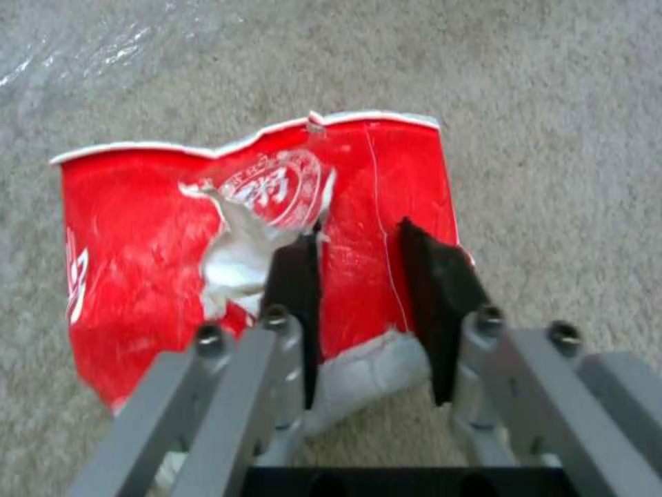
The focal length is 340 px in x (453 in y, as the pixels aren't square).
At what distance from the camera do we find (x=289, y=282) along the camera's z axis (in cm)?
10.0

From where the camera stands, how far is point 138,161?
0.14 meters

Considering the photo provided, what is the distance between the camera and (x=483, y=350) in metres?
0.08

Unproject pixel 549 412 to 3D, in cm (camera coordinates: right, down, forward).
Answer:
(4.0, 2.3, 6.2)

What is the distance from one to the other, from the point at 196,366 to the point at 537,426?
2.82 inches

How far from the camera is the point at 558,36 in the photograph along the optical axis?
18.7 centimetres

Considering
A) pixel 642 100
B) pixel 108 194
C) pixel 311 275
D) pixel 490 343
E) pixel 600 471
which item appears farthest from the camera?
pixel 642 100

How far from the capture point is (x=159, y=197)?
0.13 metres

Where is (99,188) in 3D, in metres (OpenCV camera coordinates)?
(-0.094, -0.019, 0.134)

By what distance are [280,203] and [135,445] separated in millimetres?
87

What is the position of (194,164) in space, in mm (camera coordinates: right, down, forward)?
(-58, -27, 141)

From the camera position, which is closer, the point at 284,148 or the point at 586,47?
the point at 284,148

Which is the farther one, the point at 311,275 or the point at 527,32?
the point at 527,32

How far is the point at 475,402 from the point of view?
0.09m

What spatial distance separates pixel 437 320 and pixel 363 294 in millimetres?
39

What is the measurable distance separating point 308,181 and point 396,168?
0.124 feet

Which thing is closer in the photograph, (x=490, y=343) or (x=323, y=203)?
(x=490, y=343)

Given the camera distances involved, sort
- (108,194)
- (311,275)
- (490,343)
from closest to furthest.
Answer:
(490,343), (311,275), (108,194)

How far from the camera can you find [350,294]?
12.9 cm

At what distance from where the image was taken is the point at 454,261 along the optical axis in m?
0.10

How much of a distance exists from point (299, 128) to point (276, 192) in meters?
0.03

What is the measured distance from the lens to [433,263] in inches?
4.11
